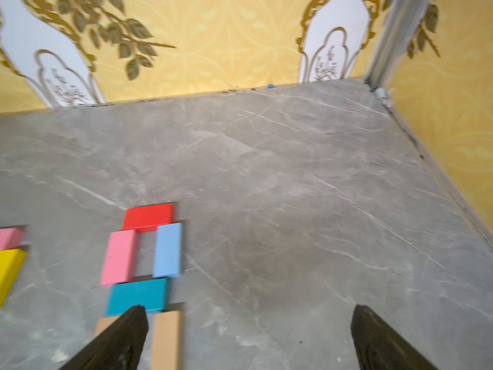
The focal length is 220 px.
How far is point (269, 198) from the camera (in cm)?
31.9
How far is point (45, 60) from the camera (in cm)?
42.1
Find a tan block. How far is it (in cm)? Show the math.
Location: (164, 346)
Edge pixels: (150, 346), (181, 348)
Size in pixels = sqrt((181 - 150)**2 + (348 - 346)**2) = 31 px
True size ~ 3.1 cm
Distance from the camera = focal length * true size / size in pixels = 220 * 3.1 / 31 = 22.0 cm
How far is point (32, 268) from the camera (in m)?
0.272
